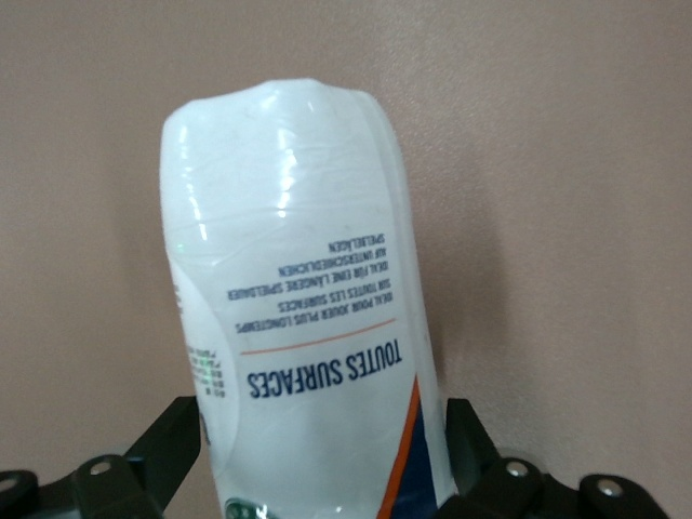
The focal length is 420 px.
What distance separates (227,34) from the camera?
0.164m

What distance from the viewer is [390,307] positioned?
11.2 cm

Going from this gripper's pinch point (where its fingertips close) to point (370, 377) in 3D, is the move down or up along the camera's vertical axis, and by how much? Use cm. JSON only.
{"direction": "up", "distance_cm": 3.3}

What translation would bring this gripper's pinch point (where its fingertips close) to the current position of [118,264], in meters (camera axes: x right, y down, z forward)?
(-0.090, -0.062, 0.016)

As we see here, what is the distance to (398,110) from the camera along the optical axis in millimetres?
157

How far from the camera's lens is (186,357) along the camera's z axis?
0.180 metres

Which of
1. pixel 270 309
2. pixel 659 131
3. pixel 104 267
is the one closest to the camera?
pixel 270 309

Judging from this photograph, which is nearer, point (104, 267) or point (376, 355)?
point (376, 355)

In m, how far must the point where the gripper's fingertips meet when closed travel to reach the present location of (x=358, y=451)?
0.059

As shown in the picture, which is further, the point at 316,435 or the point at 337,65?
the point at 337,65

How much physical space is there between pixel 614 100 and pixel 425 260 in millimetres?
87

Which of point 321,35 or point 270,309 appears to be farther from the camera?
point 321,35

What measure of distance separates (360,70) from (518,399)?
140 millimetres

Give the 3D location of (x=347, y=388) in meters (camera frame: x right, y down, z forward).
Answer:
(0.000, 0.032, 0.107)

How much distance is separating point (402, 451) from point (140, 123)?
16.0cm

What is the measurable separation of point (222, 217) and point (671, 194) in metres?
0.152

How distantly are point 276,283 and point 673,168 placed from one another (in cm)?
14.4

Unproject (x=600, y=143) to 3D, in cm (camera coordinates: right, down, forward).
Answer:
(9.0, -4.3, 14.9)

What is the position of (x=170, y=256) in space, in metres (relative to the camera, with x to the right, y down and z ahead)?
(-0.048, -0.002, 0.112)

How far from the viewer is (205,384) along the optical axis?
112 mm

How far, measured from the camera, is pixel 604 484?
0.318 ft

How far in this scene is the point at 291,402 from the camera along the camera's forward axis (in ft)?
0.345

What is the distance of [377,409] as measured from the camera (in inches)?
4.33

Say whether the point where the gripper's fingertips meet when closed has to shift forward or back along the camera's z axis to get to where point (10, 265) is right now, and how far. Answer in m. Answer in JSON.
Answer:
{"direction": "forward", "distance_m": 0.024}

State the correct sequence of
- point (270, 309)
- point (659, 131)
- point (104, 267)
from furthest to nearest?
1. point (104, 267)
2. point (659, 131)
3. point (270, 309)

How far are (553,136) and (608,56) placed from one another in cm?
3.2

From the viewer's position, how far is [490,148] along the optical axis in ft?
0.506
